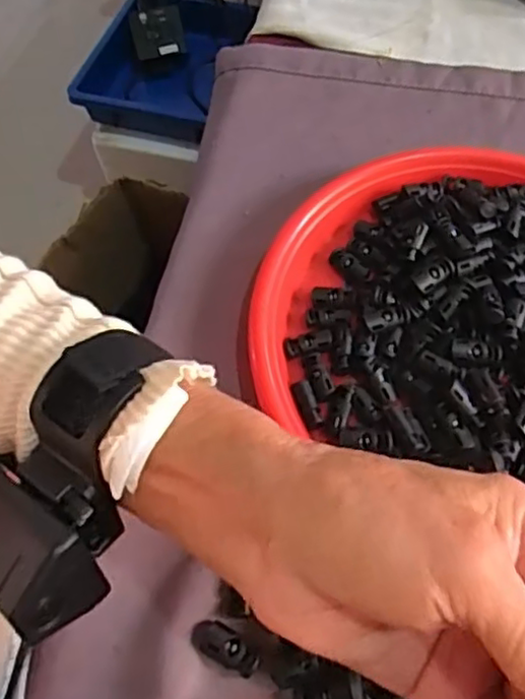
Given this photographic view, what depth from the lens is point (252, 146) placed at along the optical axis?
474 mm

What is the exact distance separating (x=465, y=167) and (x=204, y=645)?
31.2 centimetres

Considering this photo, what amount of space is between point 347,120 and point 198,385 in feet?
0.988

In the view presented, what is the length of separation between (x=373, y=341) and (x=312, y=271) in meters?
0.065

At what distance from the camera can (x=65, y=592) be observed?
243 mm

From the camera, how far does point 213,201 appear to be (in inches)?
18.01

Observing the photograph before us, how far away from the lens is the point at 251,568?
21.8 centimetres

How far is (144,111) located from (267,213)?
1.665ft

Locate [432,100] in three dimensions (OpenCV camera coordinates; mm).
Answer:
(132, -194, 479)

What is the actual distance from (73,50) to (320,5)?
1314mm

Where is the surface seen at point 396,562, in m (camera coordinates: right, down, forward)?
(0.036, 0.053, 0.187)

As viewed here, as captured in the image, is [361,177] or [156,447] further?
[361,177]

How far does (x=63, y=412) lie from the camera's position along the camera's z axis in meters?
0.248

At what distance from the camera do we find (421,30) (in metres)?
0.515

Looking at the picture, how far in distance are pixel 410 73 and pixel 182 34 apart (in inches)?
20.76

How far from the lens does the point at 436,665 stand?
0.222 m

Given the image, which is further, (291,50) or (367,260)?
(291,50)

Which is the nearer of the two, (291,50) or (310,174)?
(310,174)

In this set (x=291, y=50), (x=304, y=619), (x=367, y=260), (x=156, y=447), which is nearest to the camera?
(x=304, y=619)

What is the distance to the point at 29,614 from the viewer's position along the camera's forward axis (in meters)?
0.240

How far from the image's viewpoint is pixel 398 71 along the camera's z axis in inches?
19.35

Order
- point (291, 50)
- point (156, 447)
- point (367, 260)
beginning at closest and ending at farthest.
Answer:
point (156, 447), point (367, 260), point (291, 50)

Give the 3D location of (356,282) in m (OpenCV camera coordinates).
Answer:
(0.059, -0.044, 0.411)
